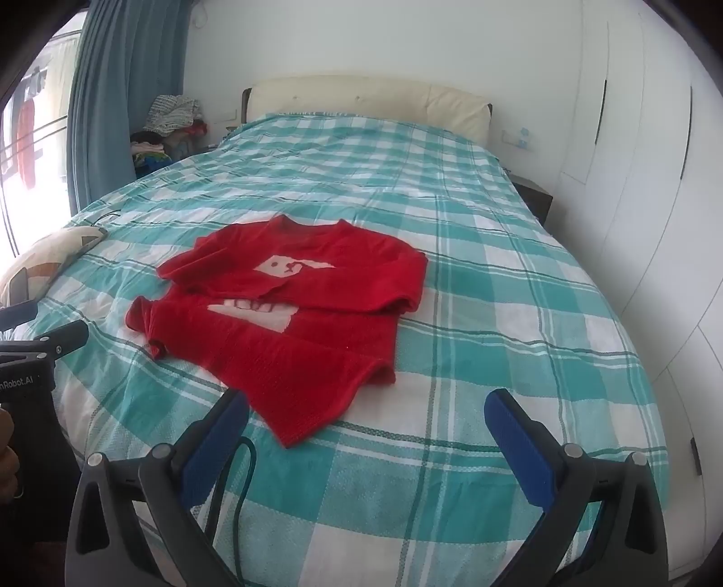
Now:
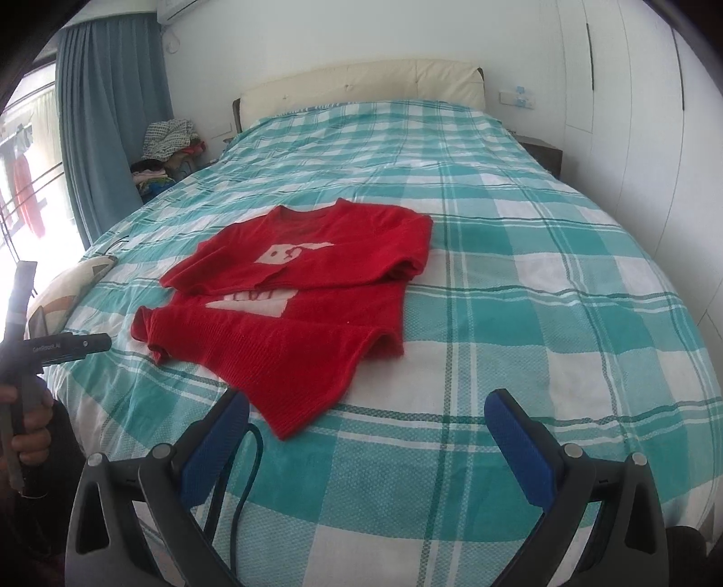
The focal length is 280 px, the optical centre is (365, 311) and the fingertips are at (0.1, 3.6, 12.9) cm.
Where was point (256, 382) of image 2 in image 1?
[262, 393]
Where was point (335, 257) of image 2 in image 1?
[336, 280]
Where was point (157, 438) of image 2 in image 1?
[156, 437]
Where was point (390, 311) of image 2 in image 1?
[385, 342]
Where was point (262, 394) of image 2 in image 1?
[267, 404]
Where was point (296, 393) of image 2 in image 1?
[300, 407]
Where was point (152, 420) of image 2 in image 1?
[151, 416]
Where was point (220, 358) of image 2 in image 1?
[224, 365]
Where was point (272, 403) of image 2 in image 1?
[277, 414]
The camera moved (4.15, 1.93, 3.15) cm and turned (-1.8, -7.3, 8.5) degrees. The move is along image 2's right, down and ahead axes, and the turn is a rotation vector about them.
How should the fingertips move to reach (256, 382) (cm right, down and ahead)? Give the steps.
Same point in image 1: (262, 393)
Lens distortion: small
Without the rotation = (262, 393) rotated by (1.8, 7.3, -8.5) degrees = (313, 392)
Shift in x = 313 - 256 = 57 px
Pixels from centre = 313 - 365 = -52 px
Depth = (focal length · move right - pixels from centre · move ahead) / shift = (280 · 4.15 - (-52) · 3.15) / 57 = (1162 - (-163.8)) / 57 = 1325.8 / 57 = 23.3 cm
Right of the camera ≈ -9.8 cm
Down from the camera ≈ 6.4 cm
From the fingertips = (right, down, depth) - fingertips = (-9.8, 6.4, 23.3) - (0.1, 3.6, 12.9) = (-9.9, 2.8, 10.4) cm
Would closing now pinch that exact spot? no
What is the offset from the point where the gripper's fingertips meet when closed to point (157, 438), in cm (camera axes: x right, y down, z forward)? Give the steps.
Same point in image 1: (156, 437)
Lens distortion: too large to triangulate
Depth ≈ 19.1 cm
Right of the camera ≈ -20.0 cm
Down from the camera ≈ 12.2 cm
From the fingertips = (right, down, depth) - fingertips = (-20.0, 12.2, 19.1) - (0.1, 3.6, 12.9) = (-20.1, 8.6, 6.2) cm
Would closing now pinch that exact spot? no
